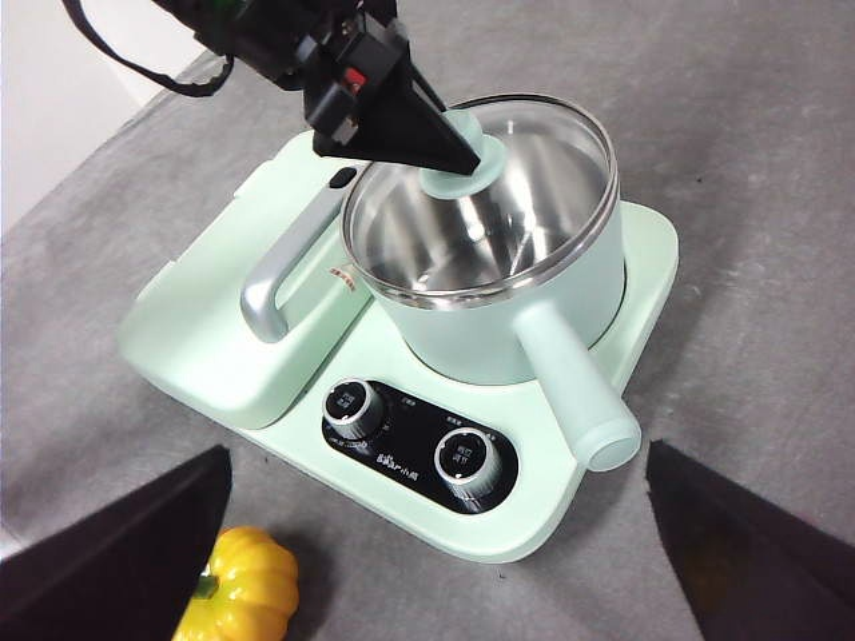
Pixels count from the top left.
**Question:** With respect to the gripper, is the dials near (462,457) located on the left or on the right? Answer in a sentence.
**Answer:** To bring the tool in line with the dials near (462,457), nudge it right.

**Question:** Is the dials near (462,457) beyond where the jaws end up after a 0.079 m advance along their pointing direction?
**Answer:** yes

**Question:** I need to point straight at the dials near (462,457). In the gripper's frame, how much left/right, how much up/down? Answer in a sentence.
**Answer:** The alignment correction needed for the dials near (462,457) in the gripper's frame is 0.013 m right and 0.113 m down.

